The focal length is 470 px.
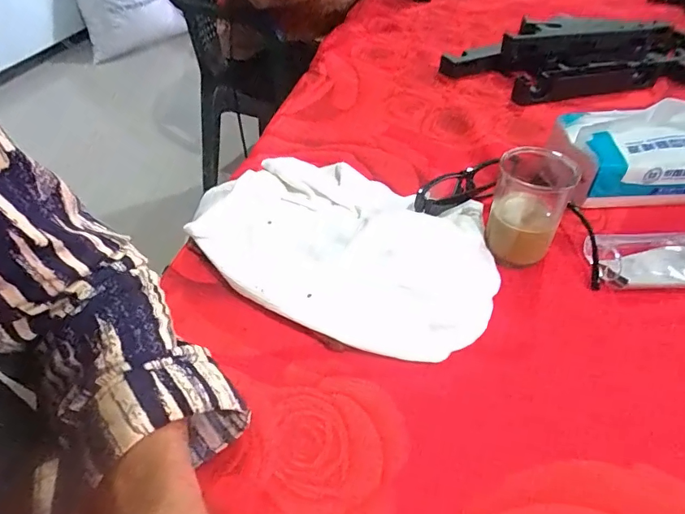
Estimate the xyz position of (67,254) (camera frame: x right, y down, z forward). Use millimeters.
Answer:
(-147, -1, 255)

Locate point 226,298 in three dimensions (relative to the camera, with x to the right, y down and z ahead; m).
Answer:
(-0.086, 0.031, 0.351)

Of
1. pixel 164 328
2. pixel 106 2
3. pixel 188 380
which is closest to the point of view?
pixel 188 380

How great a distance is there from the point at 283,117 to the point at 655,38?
47.3cm

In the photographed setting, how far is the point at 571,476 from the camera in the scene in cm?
25.1

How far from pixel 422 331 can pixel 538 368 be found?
0.252ft

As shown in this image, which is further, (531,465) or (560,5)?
(560,5)

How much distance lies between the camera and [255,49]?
88.3 cm

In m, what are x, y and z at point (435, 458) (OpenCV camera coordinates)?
(0.052, 0.113, 0.264)

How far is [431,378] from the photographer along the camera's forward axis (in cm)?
29.7

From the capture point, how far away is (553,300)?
339 millimetres

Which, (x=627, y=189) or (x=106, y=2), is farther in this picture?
(x=106, y=2)

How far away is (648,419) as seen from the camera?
27.0 cm

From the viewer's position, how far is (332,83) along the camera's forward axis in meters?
0.62

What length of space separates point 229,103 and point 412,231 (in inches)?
31.03

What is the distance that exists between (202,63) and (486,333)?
91.3 centimetres

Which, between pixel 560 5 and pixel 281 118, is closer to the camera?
pixel 281 118

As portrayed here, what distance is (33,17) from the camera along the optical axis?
164.8 centimetres

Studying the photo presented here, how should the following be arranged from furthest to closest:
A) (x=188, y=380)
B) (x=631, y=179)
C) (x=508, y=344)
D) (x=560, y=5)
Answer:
(x=560, y=5) → (x=631, y=179) → (x=508, y=344) → (x=188, y=380)

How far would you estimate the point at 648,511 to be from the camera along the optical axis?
0.24 m

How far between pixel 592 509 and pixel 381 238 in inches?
7.95

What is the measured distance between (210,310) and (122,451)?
138mm

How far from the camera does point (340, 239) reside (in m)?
0.35
